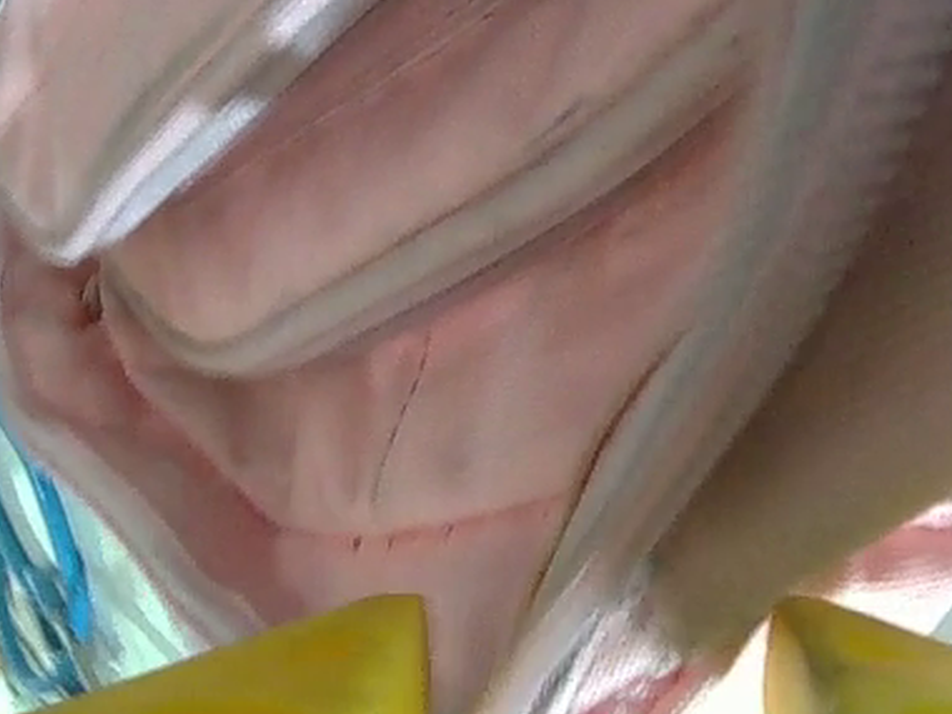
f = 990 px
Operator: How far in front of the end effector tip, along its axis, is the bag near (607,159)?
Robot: About 2.0 centimeters.
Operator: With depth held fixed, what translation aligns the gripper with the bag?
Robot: 0.1 centimeters to the right and 4.2 centimeters up.
